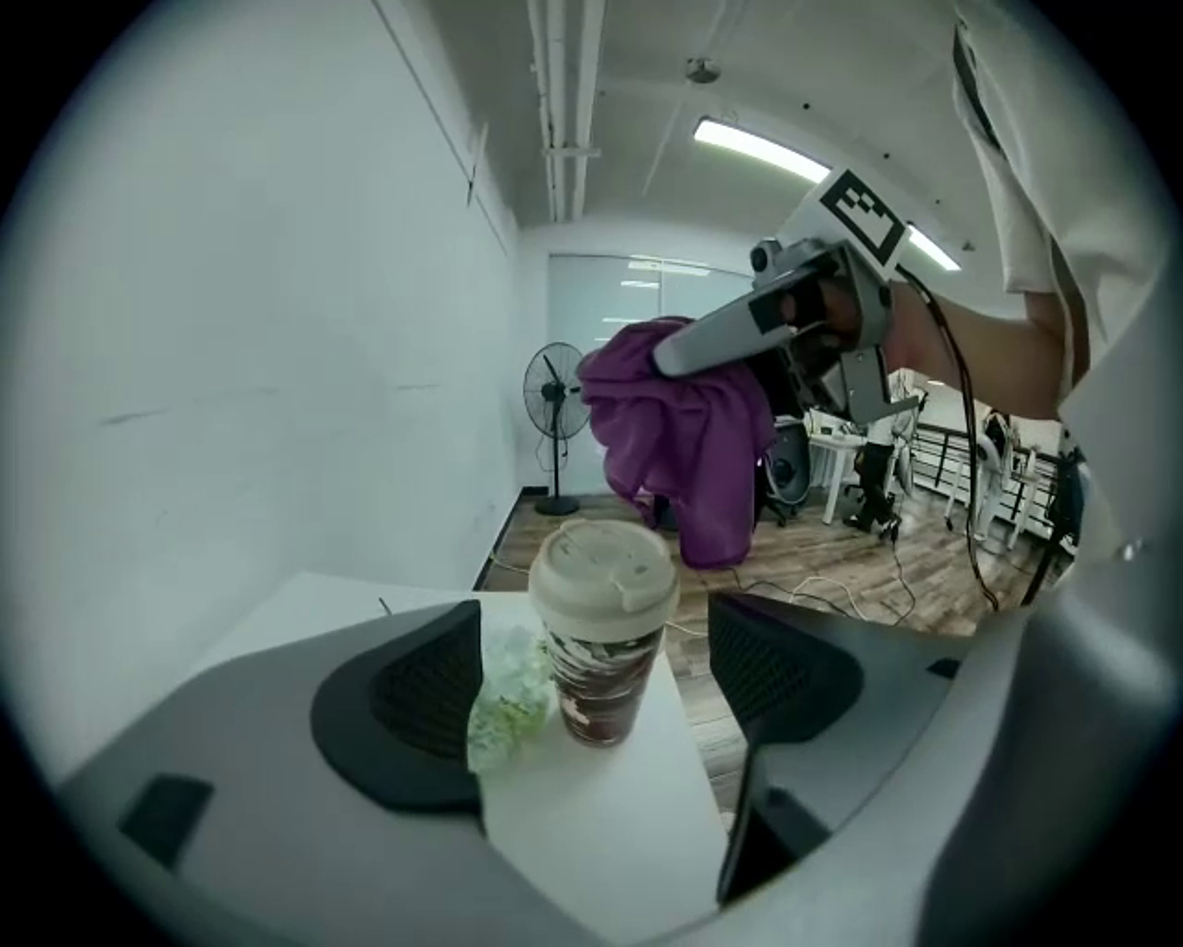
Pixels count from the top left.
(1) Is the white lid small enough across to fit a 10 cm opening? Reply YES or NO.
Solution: YES
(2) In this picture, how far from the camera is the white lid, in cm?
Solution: 13.6 cm
